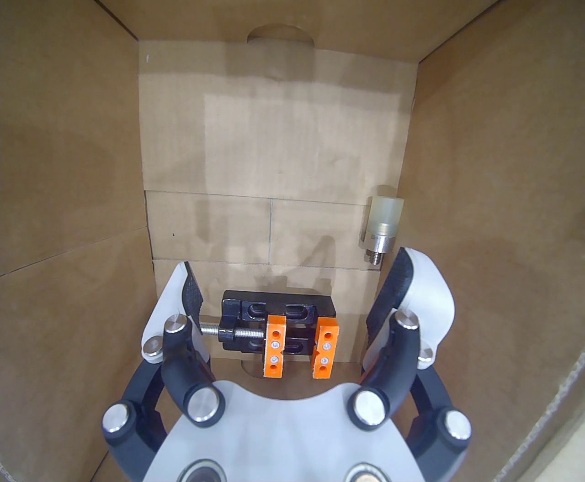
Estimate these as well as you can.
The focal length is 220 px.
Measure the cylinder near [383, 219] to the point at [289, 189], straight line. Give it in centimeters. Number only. 8.3
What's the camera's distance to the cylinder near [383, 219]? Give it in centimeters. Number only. 18.3
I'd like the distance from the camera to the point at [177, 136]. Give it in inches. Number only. 7.0
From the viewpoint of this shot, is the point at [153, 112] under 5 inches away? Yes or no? No.
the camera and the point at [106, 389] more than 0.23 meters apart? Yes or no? No.
